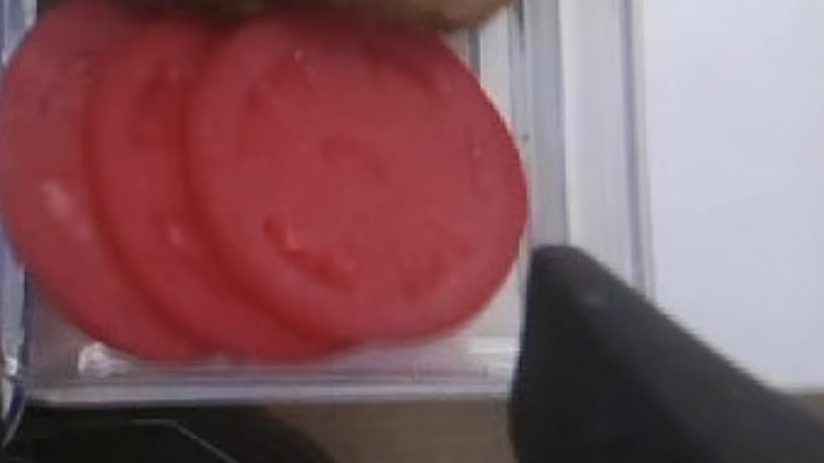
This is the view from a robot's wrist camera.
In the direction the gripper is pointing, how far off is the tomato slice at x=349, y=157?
Approximately 12cm

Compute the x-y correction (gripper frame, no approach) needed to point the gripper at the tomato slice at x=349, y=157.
2cm to the right / 4cm down

